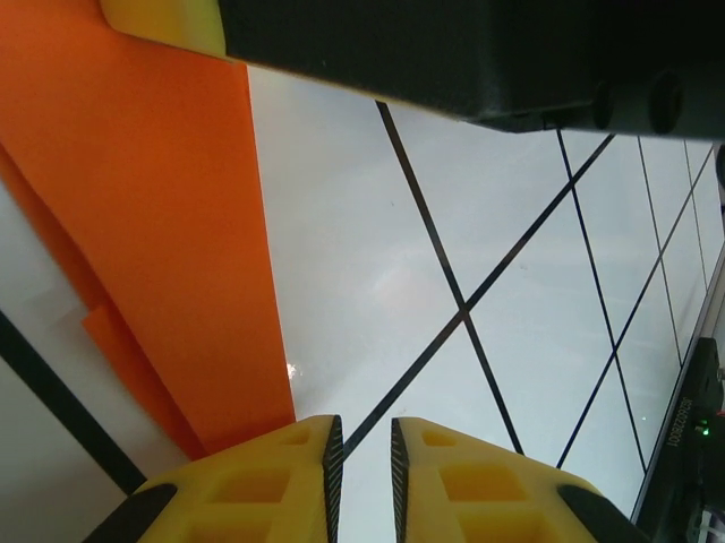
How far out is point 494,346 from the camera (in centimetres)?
16.3

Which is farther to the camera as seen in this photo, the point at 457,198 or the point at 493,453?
the point at 457,198

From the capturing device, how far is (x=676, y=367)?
32.8cm

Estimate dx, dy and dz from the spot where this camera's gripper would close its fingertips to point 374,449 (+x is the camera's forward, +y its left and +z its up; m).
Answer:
(0.029, -0.002, -0.014)

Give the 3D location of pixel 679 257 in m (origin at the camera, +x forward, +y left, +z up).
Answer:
(0.330, -0.237, 0.013)

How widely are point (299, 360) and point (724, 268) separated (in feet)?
1.612

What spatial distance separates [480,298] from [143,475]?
114 mm

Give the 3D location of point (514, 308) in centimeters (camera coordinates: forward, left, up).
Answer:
(17.2, -5.9, -1.3)

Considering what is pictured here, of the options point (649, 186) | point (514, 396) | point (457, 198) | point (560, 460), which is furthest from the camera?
point (649, 186)

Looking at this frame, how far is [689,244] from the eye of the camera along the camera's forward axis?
1.140ft

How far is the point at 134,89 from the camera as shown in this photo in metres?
0.081

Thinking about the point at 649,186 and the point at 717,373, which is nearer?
the point at 649,186

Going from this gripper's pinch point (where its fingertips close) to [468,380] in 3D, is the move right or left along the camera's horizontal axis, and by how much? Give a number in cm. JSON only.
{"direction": "right", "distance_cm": 3.5}

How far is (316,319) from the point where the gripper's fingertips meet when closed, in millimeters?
30

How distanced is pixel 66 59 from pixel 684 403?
1.310 ft

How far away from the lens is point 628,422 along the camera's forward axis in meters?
0.257

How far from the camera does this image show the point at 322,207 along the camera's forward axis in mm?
111

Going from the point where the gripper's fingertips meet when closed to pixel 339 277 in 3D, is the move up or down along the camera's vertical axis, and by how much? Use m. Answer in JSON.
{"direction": "up", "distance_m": 0.033}

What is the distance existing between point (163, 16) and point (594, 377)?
235 millimetres

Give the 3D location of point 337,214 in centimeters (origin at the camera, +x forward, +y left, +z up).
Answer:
(11.4, 0.6, 1.5)

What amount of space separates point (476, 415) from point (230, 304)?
0.100 m

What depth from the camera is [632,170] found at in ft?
0.857

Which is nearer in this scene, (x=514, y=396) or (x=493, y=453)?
(x=493, y=453)

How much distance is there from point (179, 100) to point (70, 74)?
1.8 centimetres

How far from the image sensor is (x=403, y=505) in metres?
0.072

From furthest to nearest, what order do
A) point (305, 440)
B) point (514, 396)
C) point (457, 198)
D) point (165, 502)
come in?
point (514, 396) → point (457, 198) → point (305, 440) → point (165, 502)

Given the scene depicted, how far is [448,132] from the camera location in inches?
5.65
